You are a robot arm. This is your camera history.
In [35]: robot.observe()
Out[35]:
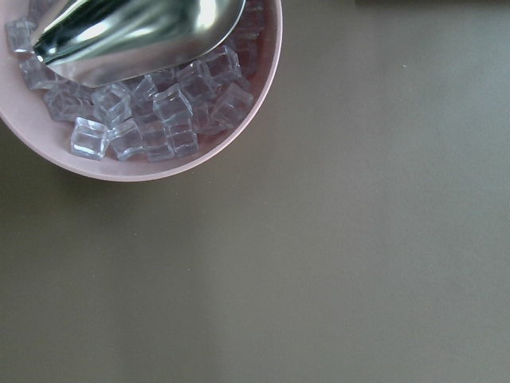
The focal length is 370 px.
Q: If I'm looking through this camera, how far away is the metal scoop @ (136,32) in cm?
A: 24.0
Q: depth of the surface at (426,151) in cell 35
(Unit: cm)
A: 33.6
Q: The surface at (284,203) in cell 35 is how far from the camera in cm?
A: 33.6
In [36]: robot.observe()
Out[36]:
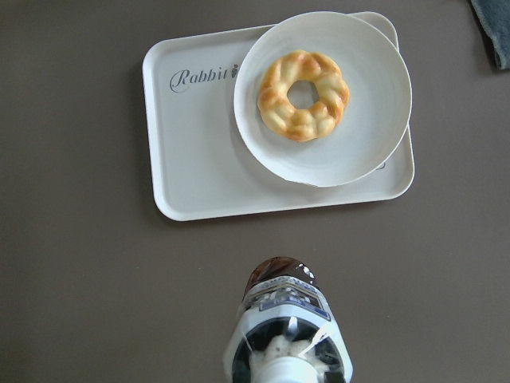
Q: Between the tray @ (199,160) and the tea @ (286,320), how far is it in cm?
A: 30.4
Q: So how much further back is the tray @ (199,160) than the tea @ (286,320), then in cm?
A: 27.5
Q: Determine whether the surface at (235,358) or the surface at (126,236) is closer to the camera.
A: surface at (235,358)
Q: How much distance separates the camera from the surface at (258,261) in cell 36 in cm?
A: 44.3
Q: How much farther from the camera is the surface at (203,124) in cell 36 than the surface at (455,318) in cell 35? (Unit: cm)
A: 11.3
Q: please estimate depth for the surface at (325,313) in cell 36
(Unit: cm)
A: 19.8
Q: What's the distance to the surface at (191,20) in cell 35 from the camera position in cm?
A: 23.5
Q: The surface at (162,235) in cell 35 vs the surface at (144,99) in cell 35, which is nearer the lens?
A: surface at (144,99) in cell 35
